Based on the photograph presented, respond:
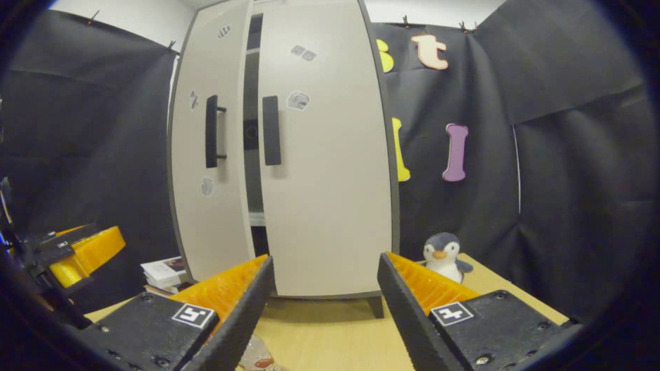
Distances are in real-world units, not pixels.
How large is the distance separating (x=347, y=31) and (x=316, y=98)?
0.726ft

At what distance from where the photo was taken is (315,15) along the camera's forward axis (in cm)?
41.6

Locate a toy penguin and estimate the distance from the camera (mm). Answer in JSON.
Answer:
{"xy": [444, 255], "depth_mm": 574}

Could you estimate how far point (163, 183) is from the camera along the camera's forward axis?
0.900 metres

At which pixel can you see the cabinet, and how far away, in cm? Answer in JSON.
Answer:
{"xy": [285, 143], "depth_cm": 43.3}

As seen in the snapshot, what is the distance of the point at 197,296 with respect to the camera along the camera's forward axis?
88mm

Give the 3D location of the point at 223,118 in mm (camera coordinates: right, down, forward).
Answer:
(-208, -148, 390)

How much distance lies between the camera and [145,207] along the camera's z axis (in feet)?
2.611

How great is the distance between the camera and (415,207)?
1000mm

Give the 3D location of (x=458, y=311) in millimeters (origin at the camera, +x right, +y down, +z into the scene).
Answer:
(53, 60, 69)

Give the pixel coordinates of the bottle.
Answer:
(259, 365)

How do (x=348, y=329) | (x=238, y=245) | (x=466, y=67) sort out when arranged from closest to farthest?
(x=238, y=245) → (x=348, y=329) → (x=466, y=67)

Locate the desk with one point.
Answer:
[333,355]

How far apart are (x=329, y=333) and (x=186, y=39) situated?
1.074 metres

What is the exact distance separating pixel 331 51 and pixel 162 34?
46.80 inches

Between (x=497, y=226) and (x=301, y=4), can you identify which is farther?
(x=497, y=226)

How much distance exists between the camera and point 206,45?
40.8 cm

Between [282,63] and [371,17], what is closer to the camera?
[282,63]

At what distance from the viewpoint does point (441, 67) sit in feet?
2.969

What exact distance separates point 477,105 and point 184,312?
1.263m

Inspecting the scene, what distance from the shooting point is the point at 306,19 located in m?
0.417
